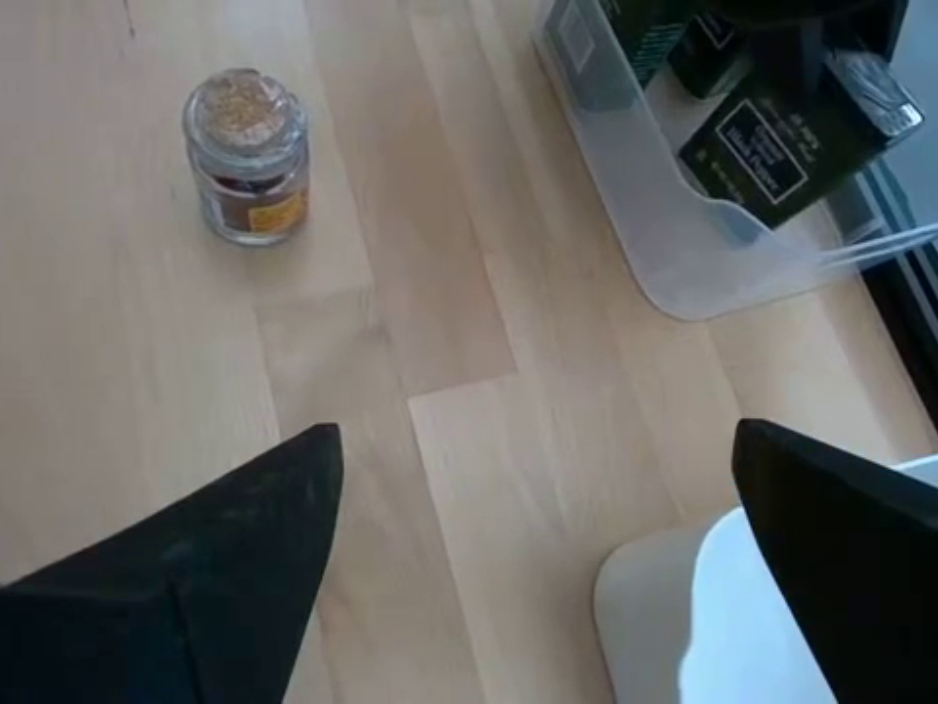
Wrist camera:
Prompt: Could a parallel gripper set to 0.7 inches close around the tiny jar at pixel [245, 120]?
Response: no

Prompt: please estimate depth for the tiny jar at pixel [245, 120]
[inches] Round it.
Response: 8

